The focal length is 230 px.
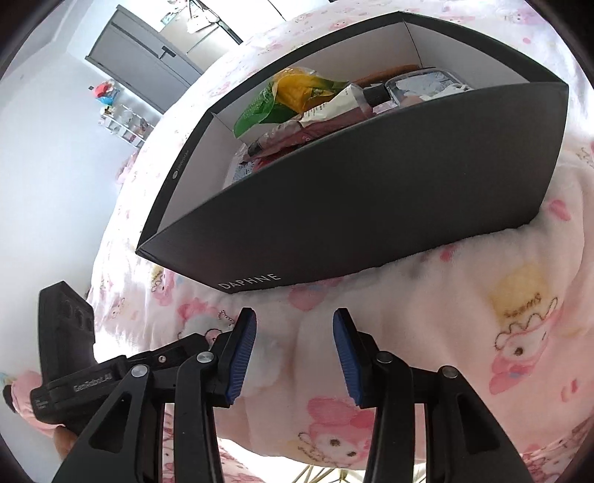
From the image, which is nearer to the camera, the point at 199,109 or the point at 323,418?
the point at 323,418

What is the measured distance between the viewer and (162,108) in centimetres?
215.5

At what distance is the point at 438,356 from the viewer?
9.7 cm

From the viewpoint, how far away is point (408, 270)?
4.90 inches

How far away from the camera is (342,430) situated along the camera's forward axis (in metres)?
0.123

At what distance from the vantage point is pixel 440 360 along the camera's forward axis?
95 mm

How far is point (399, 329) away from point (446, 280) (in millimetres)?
38

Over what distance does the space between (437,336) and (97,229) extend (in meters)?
2.481

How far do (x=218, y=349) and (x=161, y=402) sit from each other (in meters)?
0.036

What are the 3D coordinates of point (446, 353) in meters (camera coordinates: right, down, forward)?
(0.083, 0.053, 0.095)

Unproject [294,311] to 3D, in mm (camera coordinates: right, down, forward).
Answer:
(1, 41, 163)

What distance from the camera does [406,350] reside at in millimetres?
108

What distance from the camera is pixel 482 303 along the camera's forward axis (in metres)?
0.089

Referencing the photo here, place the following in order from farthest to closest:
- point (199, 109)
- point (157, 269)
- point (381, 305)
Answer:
point (199, 109)
point (157, 269)
point (381, 305)

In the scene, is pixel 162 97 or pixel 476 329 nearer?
pixel 476 329

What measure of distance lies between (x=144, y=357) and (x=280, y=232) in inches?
5.98

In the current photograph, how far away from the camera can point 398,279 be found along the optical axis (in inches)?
4.97
